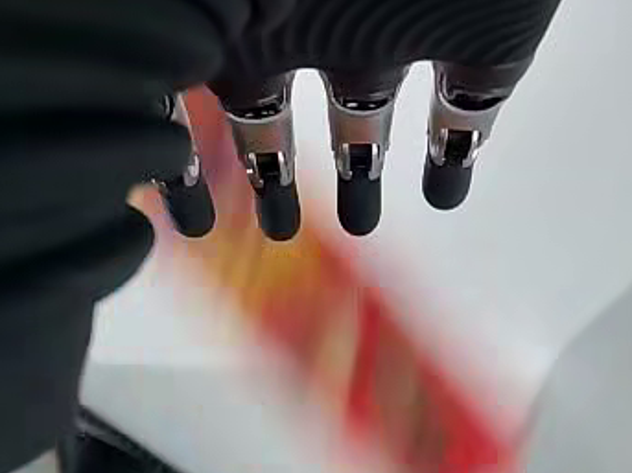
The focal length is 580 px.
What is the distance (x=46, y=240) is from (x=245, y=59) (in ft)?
0.144

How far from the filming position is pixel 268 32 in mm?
80

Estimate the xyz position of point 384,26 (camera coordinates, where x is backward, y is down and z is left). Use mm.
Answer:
(-78, -27, -9)

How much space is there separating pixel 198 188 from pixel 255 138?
27 mm

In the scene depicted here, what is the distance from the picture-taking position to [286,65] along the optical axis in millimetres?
90

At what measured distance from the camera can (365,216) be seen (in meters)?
0.181

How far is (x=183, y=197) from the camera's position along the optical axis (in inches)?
6.61

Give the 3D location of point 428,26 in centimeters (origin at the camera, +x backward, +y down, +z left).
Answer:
(-7.9, -2.8, -1.5)

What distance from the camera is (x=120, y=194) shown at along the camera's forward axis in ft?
0.205

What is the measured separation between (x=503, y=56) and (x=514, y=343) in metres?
0.688

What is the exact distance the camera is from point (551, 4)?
3.05 inches

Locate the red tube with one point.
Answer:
(380, 370)

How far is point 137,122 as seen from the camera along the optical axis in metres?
0.061

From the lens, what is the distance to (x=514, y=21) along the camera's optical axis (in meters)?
0.078
